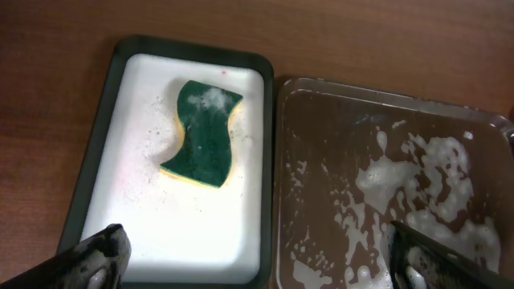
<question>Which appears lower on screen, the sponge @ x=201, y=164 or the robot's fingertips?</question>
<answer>The robot's fingertips are lower in the camera image.</answer>
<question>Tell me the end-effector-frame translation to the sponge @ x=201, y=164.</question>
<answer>Using the gripper's own axes, the move from the fingertips to the sponge @ x=201, y=164 is 59 millimeters to the left, 68 millimeters down and 169 millimeters forward.</answer>
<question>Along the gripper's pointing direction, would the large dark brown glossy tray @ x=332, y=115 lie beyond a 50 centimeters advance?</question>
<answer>no</answer>
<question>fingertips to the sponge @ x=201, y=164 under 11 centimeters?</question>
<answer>no</answer>
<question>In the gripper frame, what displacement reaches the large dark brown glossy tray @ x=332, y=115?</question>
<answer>The TCP reaches the large dark brown glossy tray @ x=332, y=115 after a tool-frame translation of 108 millimeters to the right, 53 millimeters down and 283 millimeters forward.</answer>
